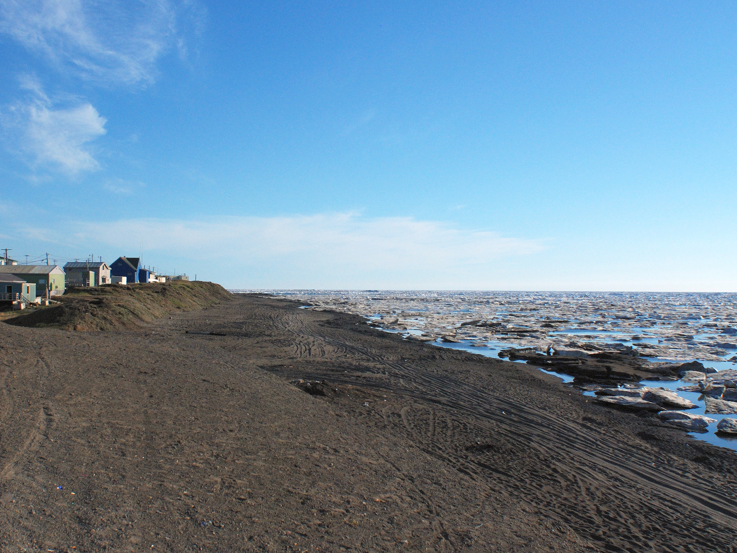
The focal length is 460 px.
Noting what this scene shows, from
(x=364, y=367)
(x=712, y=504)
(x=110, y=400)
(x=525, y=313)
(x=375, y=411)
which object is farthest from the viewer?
(x=525, y=313)

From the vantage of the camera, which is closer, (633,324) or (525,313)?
(633,324)

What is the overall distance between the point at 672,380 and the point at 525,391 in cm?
925

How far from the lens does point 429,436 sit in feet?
37.6

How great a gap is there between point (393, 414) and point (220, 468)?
6.31 metres

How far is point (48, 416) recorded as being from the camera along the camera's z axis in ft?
30.6

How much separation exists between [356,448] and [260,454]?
2.14 m

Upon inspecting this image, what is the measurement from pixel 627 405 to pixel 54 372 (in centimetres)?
1820

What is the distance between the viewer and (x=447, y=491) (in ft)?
26.6

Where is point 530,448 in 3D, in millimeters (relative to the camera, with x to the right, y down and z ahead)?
(3856, 4137, 11198)

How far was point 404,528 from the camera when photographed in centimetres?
658

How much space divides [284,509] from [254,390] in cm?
732

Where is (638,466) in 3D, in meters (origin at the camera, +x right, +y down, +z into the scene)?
(5.95, 4.23, 10.45)

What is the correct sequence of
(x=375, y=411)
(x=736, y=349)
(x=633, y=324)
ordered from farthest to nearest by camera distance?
(x=633, y=324) → (x=736, y=349) → (x=375, y=411)

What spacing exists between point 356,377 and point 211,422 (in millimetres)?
8373

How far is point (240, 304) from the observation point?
7499 centimetres

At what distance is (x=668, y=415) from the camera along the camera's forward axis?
1504cm

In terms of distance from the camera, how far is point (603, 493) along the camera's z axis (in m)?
8.77

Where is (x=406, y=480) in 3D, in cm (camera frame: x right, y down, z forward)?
(68, 374, 838)

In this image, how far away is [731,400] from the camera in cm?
1844

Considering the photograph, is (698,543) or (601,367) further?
(601,367)

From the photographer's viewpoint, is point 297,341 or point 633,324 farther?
point 633,324

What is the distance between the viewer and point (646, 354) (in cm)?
2996
